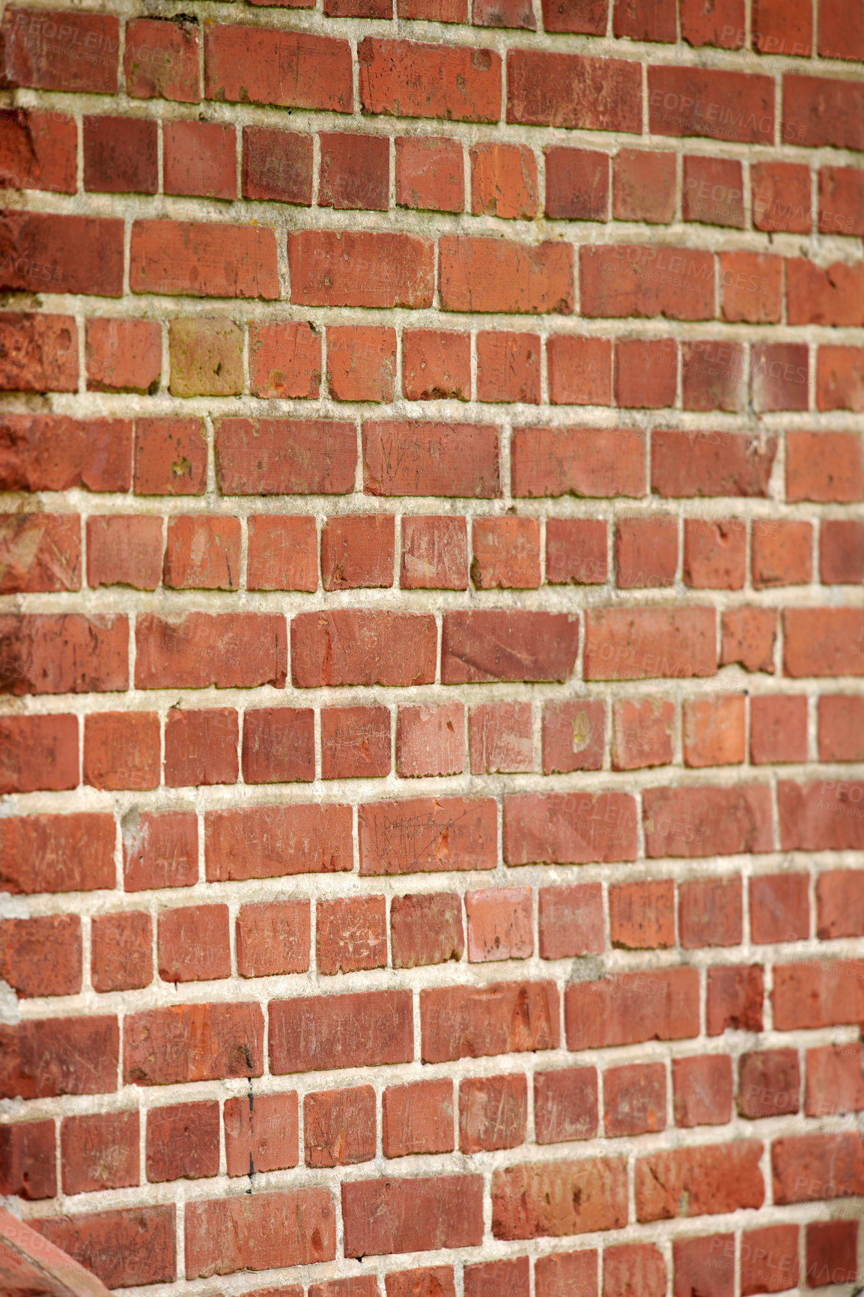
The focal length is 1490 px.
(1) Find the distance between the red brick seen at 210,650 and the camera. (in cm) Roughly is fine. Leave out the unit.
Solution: 125
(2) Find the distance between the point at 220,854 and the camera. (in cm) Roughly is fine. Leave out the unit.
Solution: 125
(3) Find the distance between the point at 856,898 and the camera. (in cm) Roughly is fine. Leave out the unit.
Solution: 137
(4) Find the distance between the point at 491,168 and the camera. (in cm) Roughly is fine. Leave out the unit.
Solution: 129
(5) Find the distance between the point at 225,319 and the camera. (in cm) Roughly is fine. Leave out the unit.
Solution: 125
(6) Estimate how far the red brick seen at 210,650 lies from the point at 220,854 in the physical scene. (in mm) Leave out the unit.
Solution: 171
